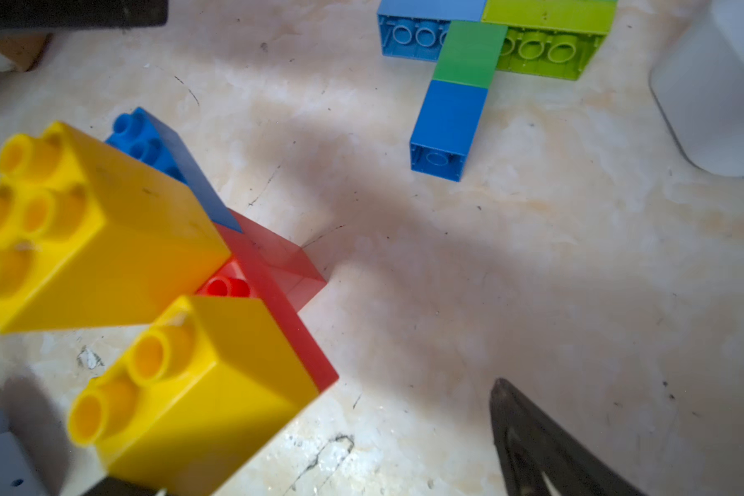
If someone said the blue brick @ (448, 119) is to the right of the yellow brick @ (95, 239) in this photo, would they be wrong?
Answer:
No.
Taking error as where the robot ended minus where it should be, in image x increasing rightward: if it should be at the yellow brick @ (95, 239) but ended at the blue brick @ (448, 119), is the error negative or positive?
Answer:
Positive.
